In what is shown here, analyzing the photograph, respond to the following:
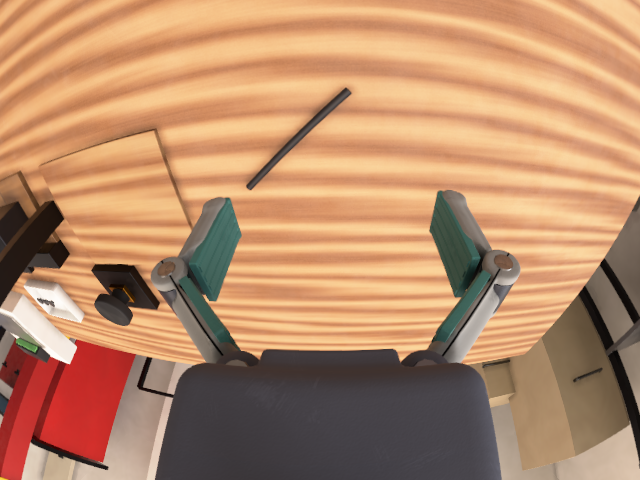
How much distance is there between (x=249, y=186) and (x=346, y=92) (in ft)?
0.565

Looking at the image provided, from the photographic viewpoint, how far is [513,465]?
165.3 centimetres

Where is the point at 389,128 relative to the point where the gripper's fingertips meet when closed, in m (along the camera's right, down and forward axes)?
(0.075, -0.118, 0.178)

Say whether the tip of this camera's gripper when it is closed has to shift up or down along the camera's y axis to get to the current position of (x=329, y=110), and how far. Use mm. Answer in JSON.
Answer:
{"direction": "up", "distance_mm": 129}

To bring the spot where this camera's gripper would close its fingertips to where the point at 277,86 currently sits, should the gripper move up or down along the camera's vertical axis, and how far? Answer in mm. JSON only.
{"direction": "up", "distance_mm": 157}

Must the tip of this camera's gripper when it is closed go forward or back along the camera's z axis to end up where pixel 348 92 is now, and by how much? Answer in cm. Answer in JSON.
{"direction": "forward", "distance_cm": 14.3}

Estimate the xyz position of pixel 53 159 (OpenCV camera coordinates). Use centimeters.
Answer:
(-46.0, -13.9, 33.0)

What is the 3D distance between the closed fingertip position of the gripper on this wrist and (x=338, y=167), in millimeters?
231

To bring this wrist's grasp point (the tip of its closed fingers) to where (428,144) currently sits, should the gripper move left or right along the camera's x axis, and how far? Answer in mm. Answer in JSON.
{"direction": "right", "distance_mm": 127}

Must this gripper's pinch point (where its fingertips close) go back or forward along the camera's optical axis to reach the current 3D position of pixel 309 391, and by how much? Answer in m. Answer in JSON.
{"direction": "back", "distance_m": 0.085}

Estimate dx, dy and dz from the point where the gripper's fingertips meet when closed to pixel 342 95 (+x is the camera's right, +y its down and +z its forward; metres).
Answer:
(0.018, -0.142, 0.146)

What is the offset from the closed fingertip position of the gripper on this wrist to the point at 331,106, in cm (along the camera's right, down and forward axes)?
(0.6, -13.2, 15.5)

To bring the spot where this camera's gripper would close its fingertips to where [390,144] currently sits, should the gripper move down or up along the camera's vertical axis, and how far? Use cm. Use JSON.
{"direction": "up", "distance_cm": 10.2}

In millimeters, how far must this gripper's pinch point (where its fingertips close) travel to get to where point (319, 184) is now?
243

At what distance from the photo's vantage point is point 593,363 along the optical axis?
1.110 m

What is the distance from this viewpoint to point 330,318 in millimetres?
584

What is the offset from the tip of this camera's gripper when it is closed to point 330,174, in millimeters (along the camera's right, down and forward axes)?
(7, -70, 224)

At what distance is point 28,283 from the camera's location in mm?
583
